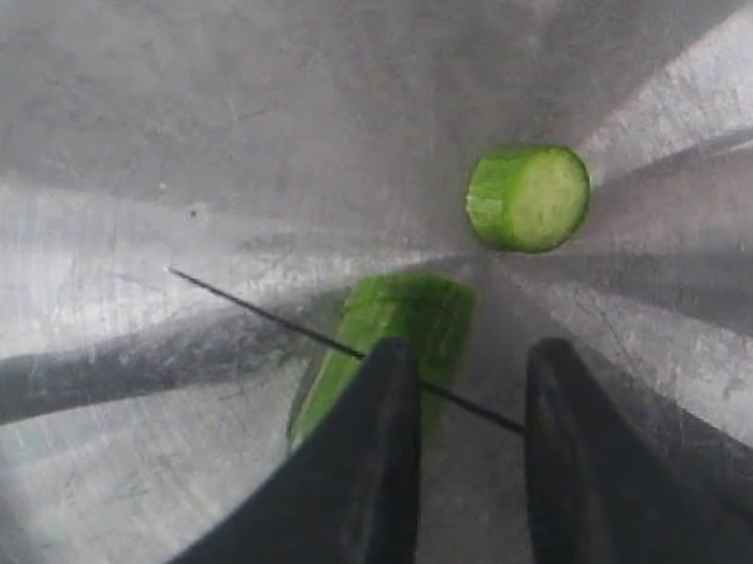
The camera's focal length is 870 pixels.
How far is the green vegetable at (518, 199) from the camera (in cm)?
18.7
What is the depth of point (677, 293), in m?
0.206
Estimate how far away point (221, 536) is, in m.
0.072
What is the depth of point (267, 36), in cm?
16.6
